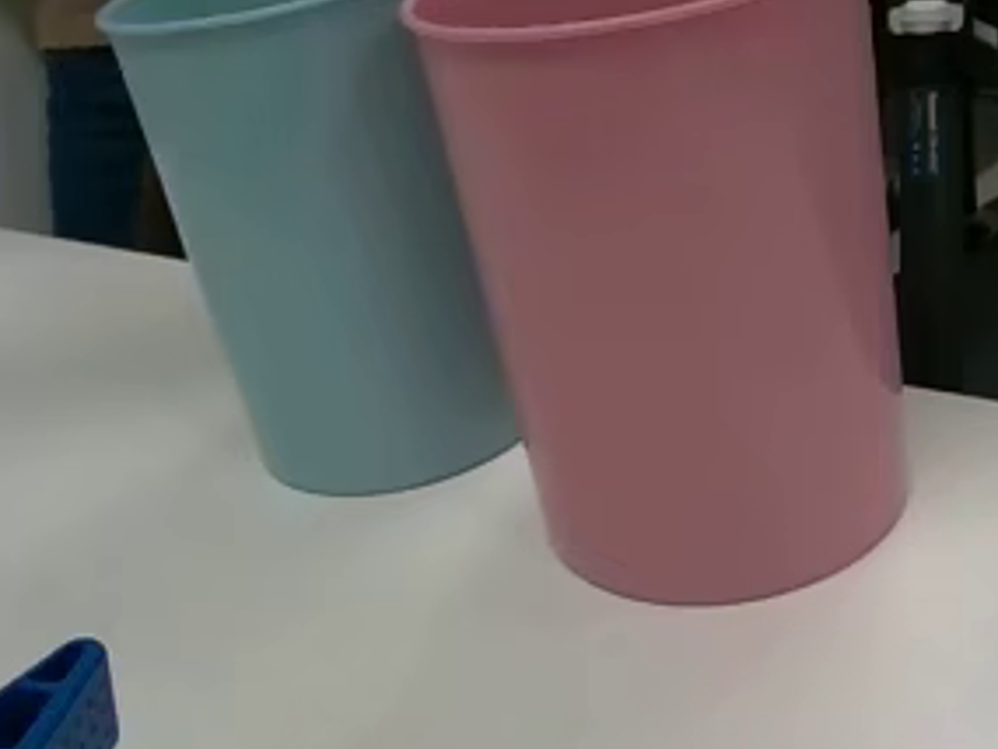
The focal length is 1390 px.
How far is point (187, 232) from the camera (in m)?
0.58
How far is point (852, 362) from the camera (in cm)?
48.1
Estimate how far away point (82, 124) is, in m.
1.61
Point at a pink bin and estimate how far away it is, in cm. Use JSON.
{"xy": [677, 222], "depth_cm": 43.6}
